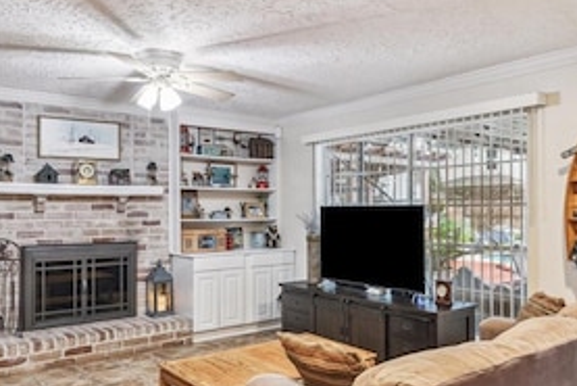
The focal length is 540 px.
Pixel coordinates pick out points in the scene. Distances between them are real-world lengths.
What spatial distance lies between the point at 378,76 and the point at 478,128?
0.87 m

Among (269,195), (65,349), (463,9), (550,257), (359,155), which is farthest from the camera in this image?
(269,195)

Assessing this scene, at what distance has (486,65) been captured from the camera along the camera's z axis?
13.3 ft

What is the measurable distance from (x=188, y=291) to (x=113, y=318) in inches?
29.8

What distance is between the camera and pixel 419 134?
4.67 meters

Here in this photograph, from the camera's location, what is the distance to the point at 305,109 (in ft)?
18.8

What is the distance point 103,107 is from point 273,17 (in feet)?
9.21

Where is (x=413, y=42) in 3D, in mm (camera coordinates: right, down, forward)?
(795, -954, 3498)

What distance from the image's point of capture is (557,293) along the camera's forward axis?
3.70 metres

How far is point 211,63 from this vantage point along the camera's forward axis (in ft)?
13.0

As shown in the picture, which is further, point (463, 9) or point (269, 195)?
point (269, 195)

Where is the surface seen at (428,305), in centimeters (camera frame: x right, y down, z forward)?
(101, 82, 395)

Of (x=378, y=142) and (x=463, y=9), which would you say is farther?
(x=378, y=142)

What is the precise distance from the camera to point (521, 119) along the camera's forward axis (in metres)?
3.94

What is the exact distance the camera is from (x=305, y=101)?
5.30 meters

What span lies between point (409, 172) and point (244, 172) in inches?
87.3

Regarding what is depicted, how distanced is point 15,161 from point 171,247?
1.70 m

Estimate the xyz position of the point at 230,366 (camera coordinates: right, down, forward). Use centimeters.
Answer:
(-34, 101, 313)

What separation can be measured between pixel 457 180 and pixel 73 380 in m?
3.38

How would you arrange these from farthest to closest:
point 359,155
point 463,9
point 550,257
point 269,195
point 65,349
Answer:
point 269,195 → point 359,155 → point 65,349 → point 550,257 → point 463,9

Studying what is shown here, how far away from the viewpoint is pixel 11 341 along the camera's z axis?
4.32 meters

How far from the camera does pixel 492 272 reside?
163 inches
